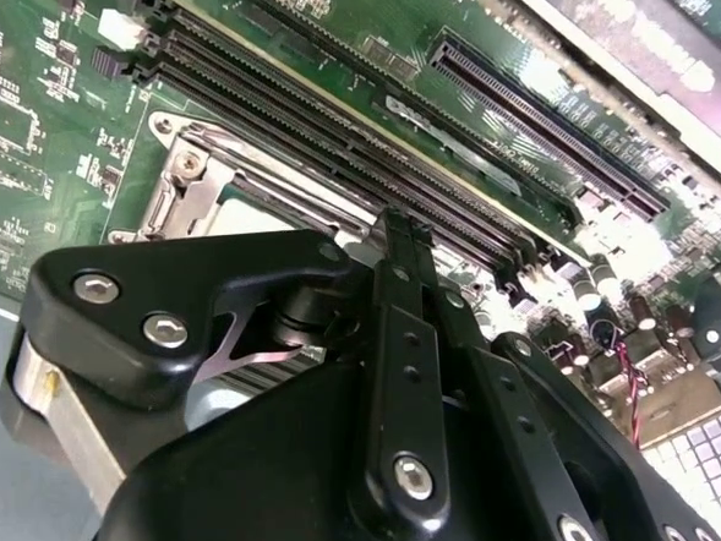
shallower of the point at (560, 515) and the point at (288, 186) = the point at (560, 515)
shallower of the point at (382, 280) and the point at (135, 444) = the point at (135, 444)
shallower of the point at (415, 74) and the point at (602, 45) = the point at (602, 45)
